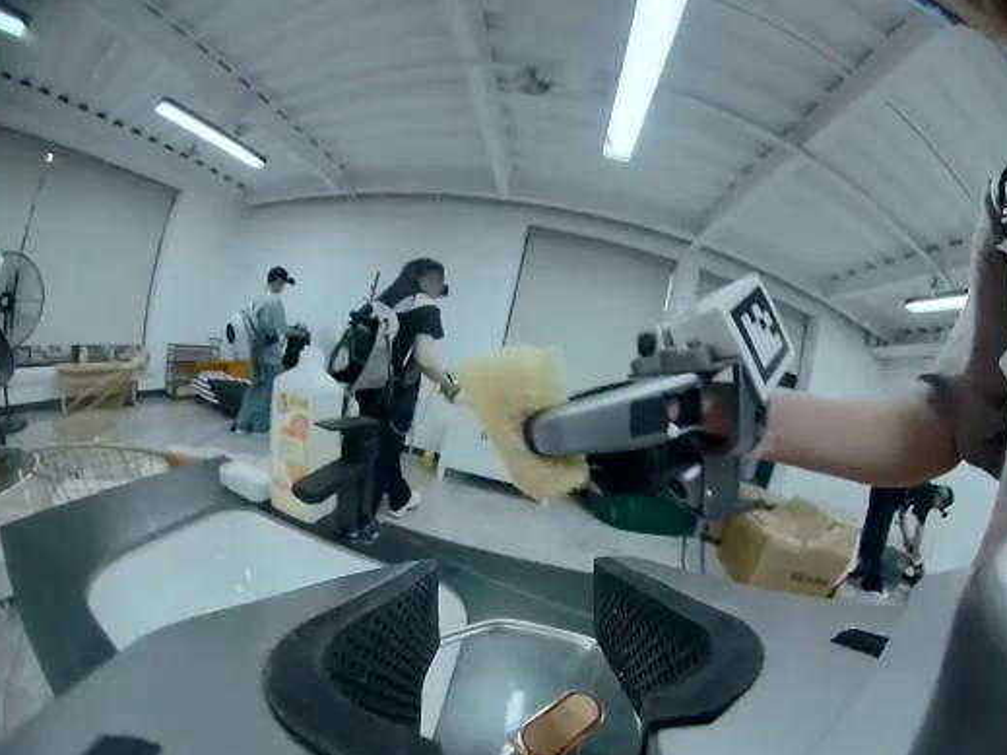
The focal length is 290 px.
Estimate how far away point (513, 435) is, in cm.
16.2
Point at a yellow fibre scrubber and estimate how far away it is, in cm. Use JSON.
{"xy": [515, 383], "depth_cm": 15.3}
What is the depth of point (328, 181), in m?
2.427
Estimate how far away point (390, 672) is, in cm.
5.8
